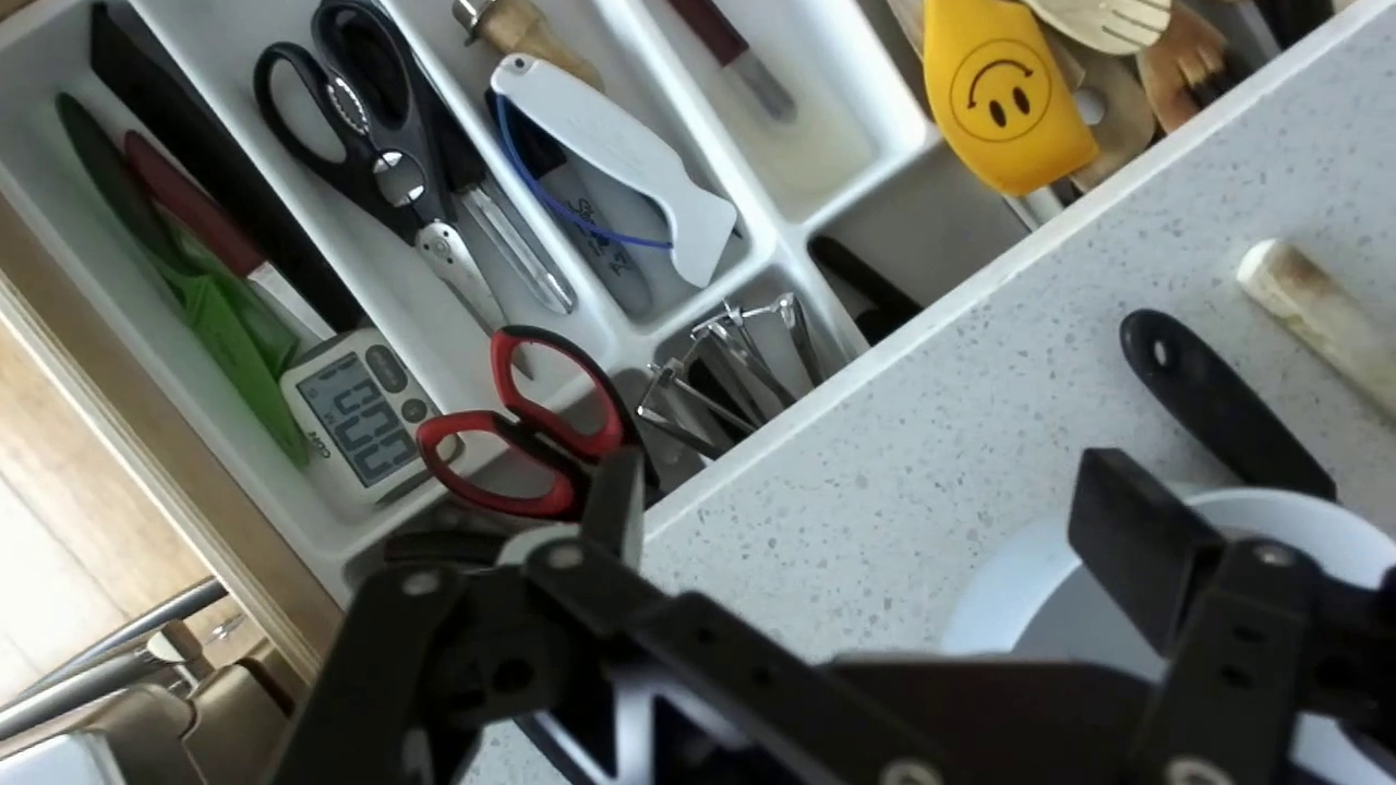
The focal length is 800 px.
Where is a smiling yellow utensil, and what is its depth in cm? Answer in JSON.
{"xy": [997, 98], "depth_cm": 39.7}
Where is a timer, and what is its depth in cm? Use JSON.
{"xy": [353, 415], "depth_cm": 41.0}
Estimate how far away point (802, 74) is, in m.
0.436
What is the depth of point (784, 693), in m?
0.081
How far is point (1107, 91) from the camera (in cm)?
41.4
